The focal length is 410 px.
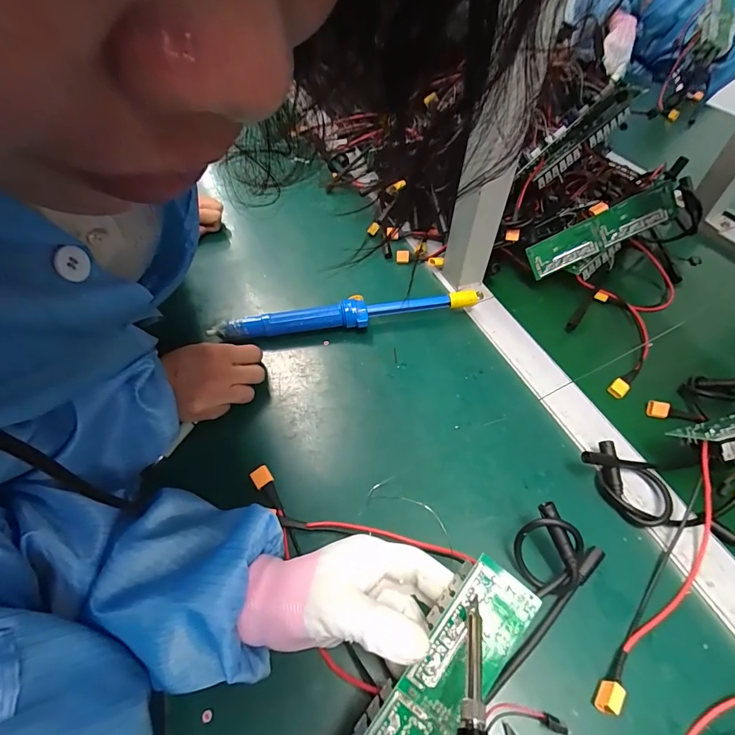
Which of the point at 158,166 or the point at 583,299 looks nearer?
the point at 158,166

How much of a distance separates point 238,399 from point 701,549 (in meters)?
0.431

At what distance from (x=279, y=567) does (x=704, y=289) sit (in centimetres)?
81.9

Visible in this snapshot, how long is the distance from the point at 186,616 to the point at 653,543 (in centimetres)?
36.3

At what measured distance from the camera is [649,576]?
0.327 meters

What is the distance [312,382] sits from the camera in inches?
17.63

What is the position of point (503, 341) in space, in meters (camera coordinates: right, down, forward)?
(0.161, -0.031, 0.482)

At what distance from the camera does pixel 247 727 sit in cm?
27.4

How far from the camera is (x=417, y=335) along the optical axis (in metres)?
0.495

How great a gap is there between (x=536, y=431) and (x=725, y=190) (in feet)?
1.835

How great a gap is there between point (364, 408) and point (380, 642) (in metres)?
0.228

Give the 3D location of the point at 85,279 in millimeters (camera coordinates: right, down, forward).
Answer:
(-166, -52, 241)

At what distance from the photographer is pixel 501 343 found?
0.482 meters

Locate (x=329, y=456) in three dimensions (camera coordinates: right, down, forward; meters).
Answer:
(-0.037, 0.087, 0.395)

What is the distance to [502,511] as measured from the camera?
1.186 ft

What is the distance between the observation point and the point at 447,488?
1.225 feet

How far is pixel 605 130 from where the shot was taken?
540mm

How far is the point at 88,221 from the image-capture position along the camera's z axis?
0.238m

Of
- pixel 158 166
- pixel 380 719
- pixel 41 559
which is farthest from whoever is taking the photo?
pixel 41 559

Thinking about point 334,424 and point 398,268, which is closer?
point 334,424

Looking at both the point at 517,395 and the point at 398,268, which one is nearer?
the point at 517,395

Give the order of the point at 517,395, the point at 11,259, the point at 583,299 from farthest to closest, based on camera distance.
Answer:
the point at 583,299, the point at 517,395, the point at 11,259

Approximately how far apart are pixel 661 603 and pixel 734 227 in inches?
25.41
